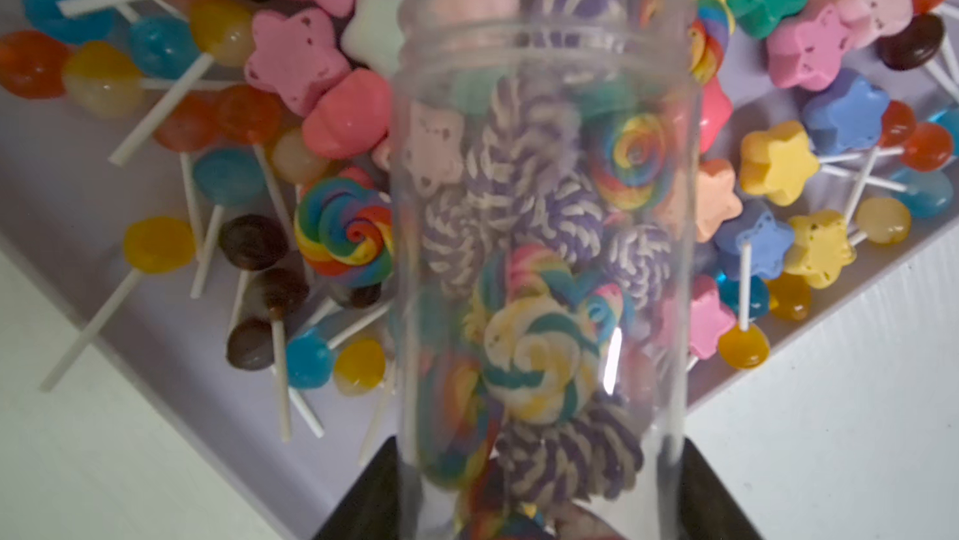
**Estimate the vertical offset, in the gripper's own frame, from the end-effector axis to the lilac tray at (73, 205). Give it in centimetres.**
Up: 3.8 cm.

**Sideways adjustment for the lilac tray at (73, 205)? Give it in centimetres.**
Left: 12.4 cm.

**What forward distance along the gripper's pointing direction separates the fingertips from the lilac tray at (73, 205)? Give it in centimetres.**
Approx. 4.2 cm.

